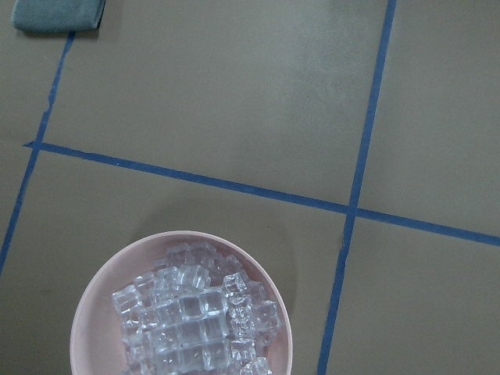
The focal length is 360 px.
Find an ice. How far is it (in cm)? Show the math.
Location: (126, 298)
Edges: (121, 290), (130, 308)
Size in the image = √((130 − 121)² + (308 − 290)²) = 20 px
Physical size ≈ 2.1 cm
Distance from the camera = focal length × physical size / size in the image = 360 × 2.1 / 20 = 37.8 cm
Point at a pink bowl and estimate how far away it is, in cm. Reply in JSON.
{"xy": [96, 347], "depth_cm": 35.6}
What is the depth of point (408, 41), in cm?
44.1
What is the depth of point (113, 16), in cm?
48.4
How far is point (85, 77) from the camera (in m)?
0.475
